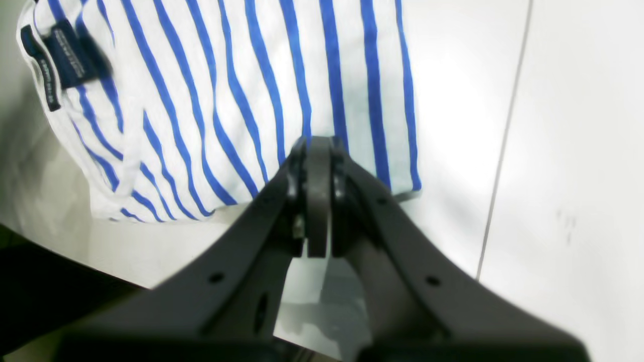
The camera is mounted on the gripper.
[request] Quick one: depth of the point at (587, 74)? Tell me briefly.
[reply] The point at (587, 74) lies at roughly 13.9 cm from the camera.
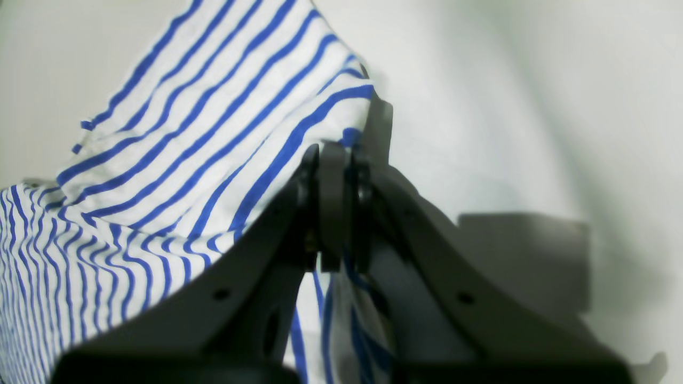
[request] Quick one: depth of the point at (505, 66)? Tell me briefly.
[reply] The point at (505, 66) lies at roughly 12.5 cm from the camera.
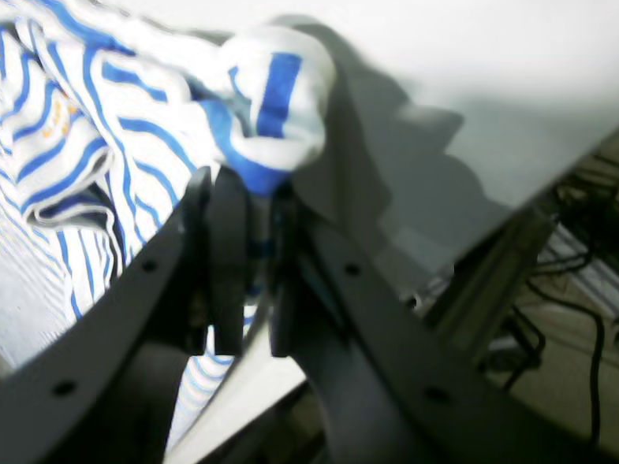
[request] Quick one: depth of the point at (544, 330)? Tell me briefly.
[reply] The point at (544, 330) lies at roughly 92.6 cm from the camera.
